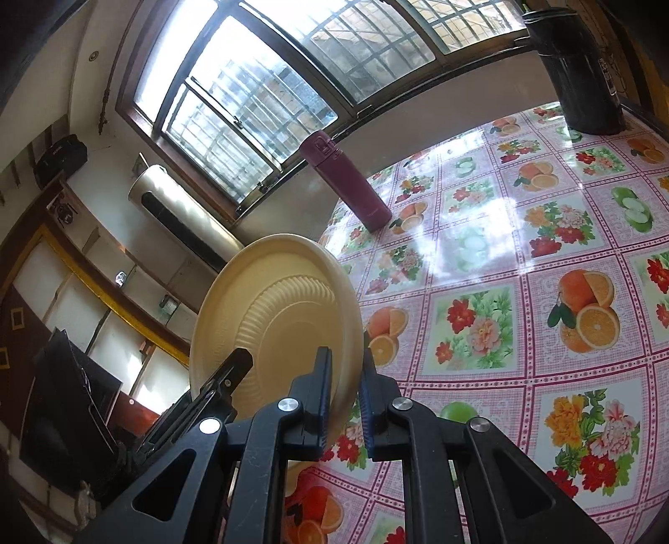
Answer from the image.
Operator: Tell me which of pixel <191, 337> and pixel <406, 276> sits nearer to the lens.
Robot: Pixel <406, 276>
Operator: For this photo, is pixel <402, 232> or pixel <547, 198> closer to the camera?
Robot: Pixel <547, 198>
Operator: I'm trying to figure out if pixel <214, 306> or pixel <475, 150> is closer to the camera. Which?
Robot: Pixel <214, 306>
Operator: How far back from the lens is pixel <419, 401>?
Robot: 226 millimetres
